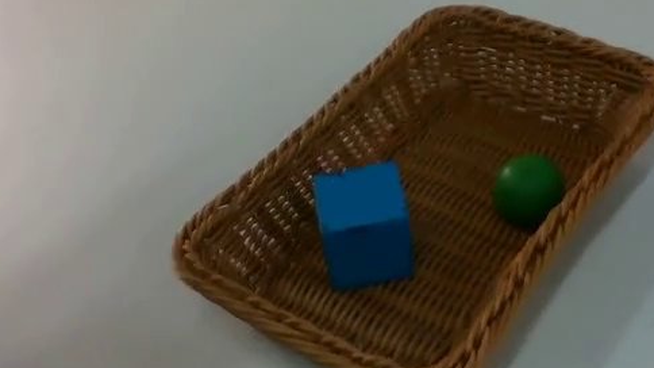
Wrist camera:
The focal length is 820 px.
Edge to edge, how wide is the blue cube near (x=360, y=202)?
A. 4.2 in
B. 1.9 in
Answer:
B
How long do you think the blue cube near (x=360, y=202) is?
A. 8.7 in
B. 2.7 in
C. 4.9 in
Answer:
B
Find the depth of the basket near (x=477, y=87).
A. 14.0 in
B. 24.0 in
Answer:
B
